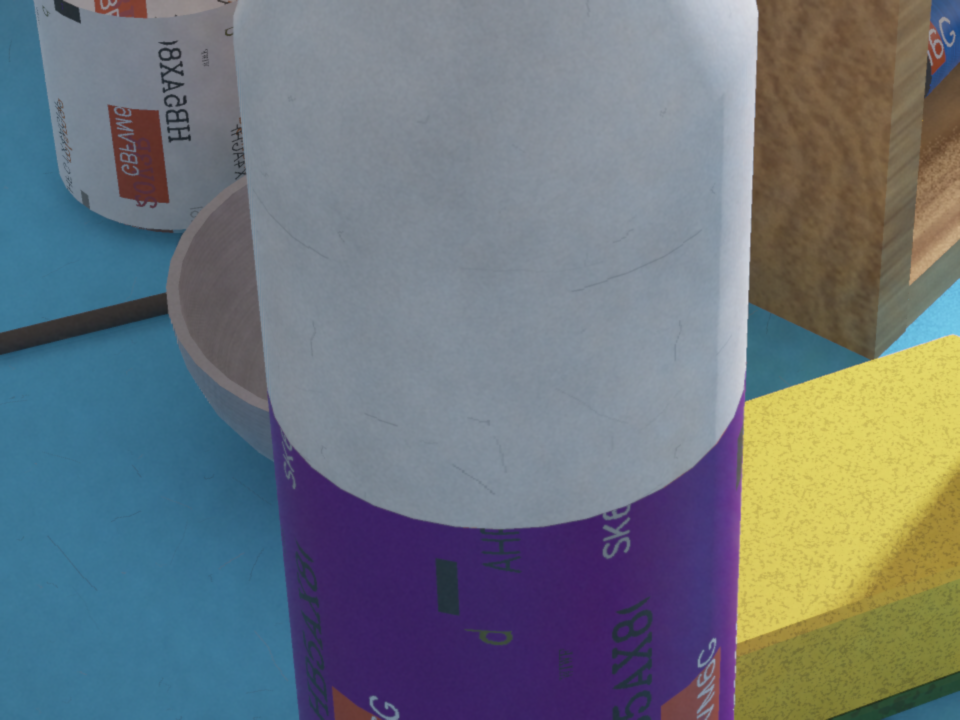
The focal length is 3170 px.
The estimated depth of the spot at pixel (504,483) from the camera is 0.543 m.
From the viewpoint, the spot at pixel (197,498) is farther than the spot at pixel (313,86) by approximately 0.276 m.
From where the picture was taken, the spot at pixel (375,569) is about 0.566 m away.
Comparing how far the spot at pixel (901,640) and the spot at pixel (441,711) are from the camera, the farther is the spot at pixel (901,640).
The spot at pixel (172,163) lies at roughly 0.839 m from the camera.
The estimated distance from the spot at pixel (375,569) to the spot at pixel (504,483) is 0.037 m.
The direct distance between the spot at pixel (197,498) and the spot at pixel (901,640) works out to 0.183 m.
